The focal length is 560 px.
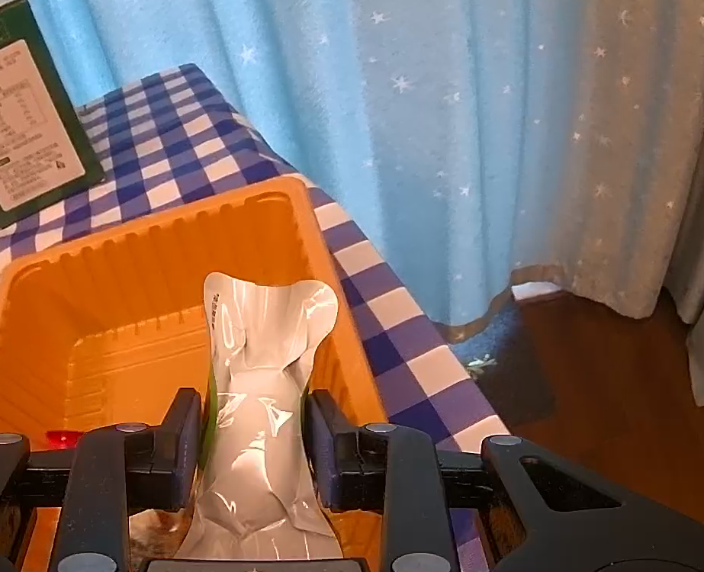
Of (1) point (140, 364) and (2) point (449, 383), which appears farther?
(1) point (140, 364)

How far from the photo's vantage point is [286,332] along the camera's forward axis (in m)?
0.15

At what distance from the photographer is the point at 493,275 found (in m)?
1.19

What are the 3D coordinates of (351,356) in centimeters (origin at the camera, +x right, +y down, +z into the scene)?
(0.0, 3.1, 25.2)

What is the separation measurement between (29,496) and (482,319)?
120.7cm

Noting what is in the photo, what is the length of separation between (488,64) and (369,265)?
602 millimetres

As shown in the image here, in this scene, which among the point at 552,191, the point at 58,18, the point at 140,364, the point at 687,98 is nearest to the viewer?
the point at 140,364

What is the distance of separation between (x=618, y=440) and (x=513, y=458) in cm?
115.0

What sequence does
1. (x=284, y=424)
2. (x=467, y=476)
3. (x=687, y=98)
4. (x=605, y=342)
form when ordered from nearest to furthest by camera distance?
(x=467, y=476) < (x=284, y=424) < (x=687, y=98) < (x=605, y=342)

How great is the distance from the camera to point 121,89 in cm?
70.3

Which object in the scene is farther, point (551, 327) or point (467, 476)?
point (551, 327)

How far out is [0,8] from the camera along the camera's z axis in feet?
1.25

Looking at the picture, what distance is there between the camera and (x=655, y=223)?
105.2 centimetres

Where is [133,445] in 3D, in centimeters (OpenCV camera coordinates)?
(-3.7, 2.8, 9.1)

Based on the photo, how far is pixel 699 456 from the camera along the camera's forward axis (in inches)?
39.16

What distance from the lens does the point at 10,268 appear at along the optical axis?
0.34 metres

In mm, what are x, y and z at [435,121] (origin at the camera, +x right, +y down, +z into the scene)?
(137, -256, 876)

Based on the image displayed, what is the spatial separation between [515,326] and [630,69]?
2.079 ft

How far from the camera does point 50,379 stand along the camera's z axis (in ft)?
1.07

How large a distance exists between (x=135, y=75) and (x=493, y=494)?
792 millimetres

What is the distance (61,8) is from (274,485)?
81.6cm

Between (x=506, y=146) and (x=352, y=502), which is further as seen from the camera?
(x=506, y=146)

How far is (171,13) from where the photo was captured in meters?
0.69
